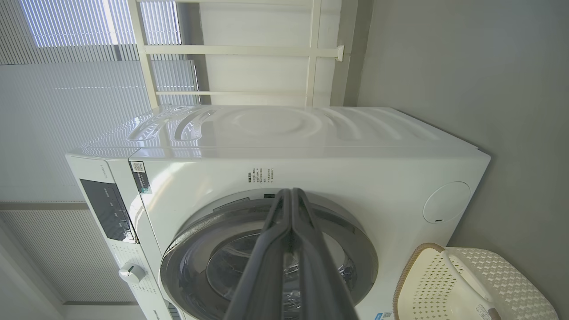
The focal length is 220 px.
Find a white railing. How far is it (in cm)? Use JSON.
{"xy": [313, 52], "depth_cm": 100.1}
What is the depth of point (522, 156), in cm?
36.0
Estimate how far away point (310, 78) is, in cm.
105.6
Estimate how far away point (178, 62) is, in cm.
102.3
